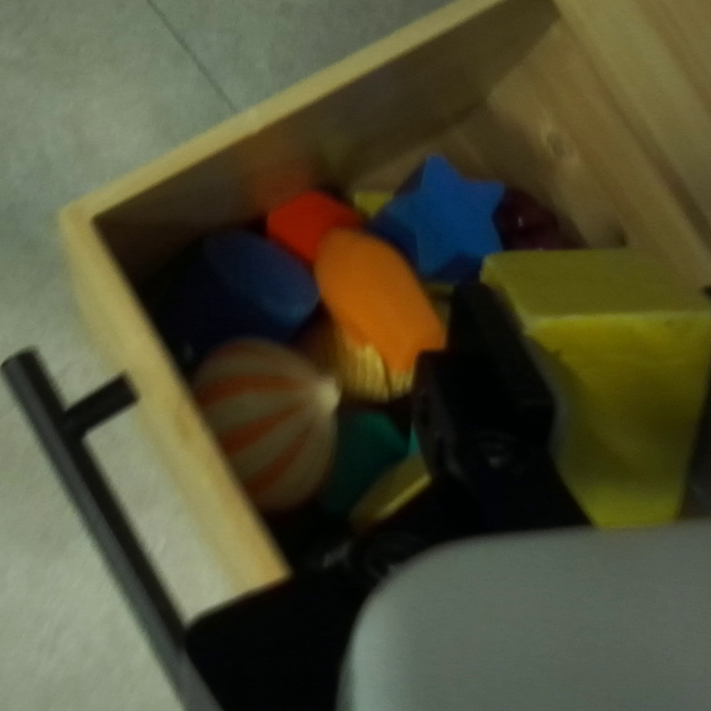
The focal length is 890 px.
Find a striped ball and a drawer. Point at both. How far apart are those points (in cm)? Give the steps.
Striped ball: pixel (265, 423), depth ≈ 27.0 cm
Drawer: pixel (316, 103), depth ≈ 22.4 cm
Difference in the image plane ≈ 8.6 cm
Depth difference = 27.0 − 22.4 = 4.6 cm
Total distance = √(difference in the image plane² + depth difference²) = √(8.6² + 4.6²) = 9.8 cm
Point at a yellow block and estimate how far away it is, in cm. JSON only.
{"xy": [635, 423], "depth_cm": 14.6}
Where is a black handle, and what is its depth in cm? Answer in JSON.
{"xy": [107, 524], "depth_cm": 26.2}
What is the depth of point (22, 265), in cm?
35.8
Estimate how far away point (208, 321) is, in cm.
29.5
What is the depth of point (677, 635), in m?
0.071
